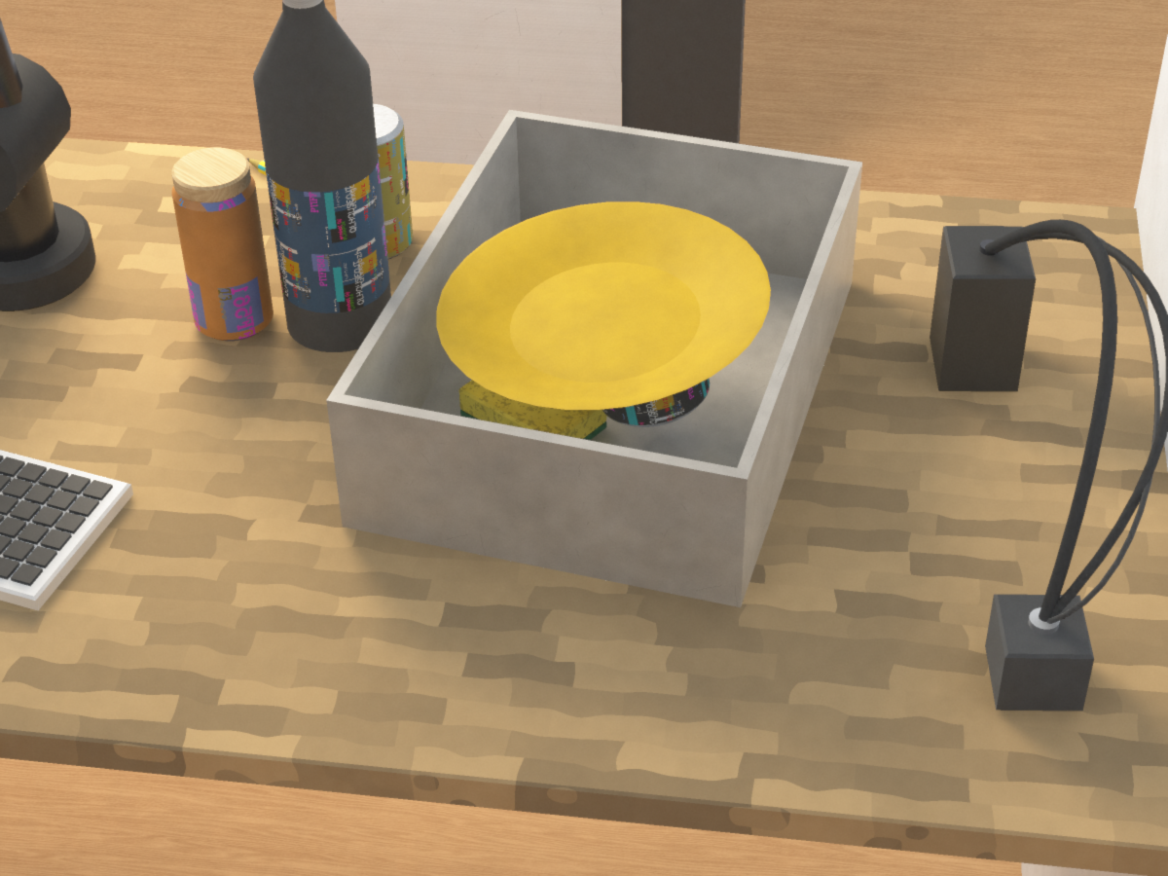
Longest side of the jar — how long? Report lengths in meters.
0.16

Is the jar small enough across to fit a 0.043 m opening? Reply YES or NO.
NO

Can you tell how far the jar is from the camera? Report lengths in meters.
1.58

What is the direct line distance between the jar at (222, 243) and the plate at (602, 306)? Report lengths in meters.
0.31

